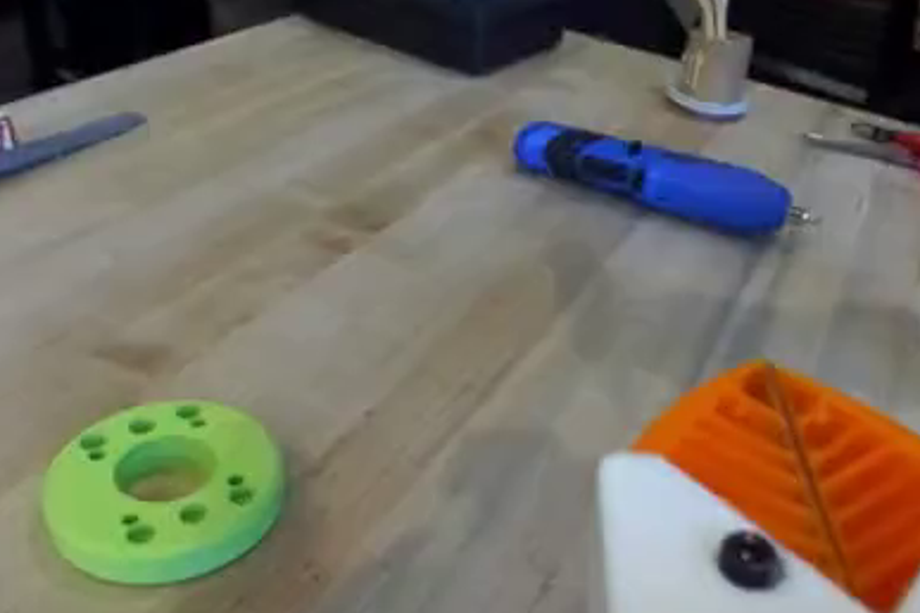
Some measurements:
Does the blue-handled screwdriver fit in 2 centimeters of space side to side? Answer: no
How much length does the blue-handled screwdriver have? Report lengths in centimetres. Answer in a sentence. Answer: I'd say 20.9 centimeters.
